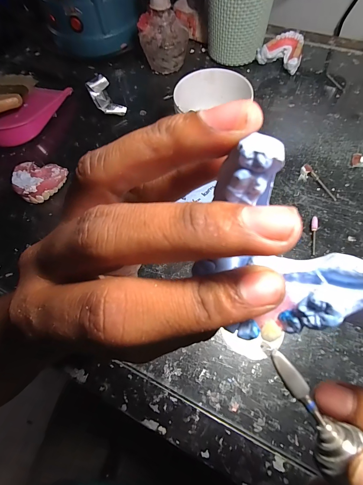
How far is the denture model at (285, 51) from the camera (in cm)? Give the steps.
Edges: (257, 50), (299, 65)
True size ≈ 7.0 cm
Size in pixels = sqrt((299 - 257)^2 + (65 - 50)^2) = 45 px
Focal length ≈ 250 px
Distance = focal length * true size / size in pixels = 250 * 7.0 / 45 = 38.9 cm
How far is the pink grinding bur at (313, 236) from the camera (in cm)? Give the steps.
Edges: (314, 216), (314, 256)
True size ≈ 4.3 cm
Size in pixels = 256 - 216 = 40 px
Distance = focal length * true size / size in pixels = 250 * 4.3 / 40 = 26.9 cm
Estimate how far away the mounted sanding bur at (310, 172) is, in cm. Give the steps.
Edges: (298, 177), (336, 199)
True size ≈ 5.2 cm
Size in pixels = sqrt((336 - 298)^2 + (199 - 177)^2) = 44 px
Distance = focal length * true size / size in pixels = 250 * 5.2 / 44 = 29.5 cm
